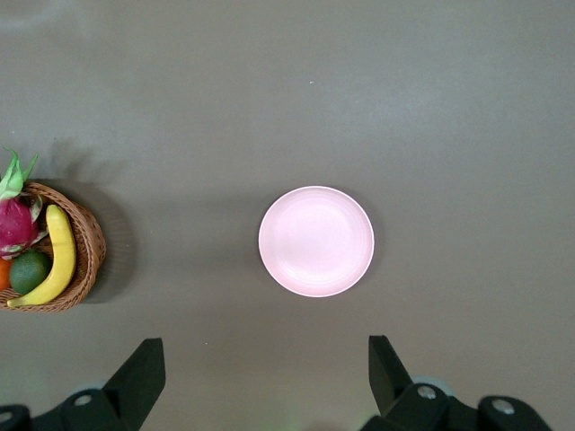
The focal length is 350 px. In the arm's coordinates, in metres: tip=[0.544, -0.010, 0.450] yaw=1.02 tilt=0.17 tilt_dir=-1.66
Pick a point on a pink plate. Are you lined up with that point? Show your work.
Pink plate: at (316, 233)
Spot straight below the gripper: (319, 203)
Error right in the picture ≈ -0.004 m
Error up in the picture ≈ -0.052 m
Picture right, in the arm's axes = (cos(yaw), sin(yaw)) = (cos(1.02), sin(1.02)) = (0.523, 0.852)
Picture up, in the arm's axes = (-sin(yaw), cos(yaw)) = (-0.852, 0.523)
Move = error right × picture right + error up × picture up = -0.004 × (0.523, 0.852) + (-0.052) × (-0.852, 0.523) = (0.042, -0.031) m
Target = tip + move = (0.544, -0.010) + (0.042, -0.031) = (0.586, -0.041) m
Distance to move = √(0.042² + (-0.031)²) = 0.052 m
Lined up (within 0.02 m)? 0.052 ≥ 0.02, so no
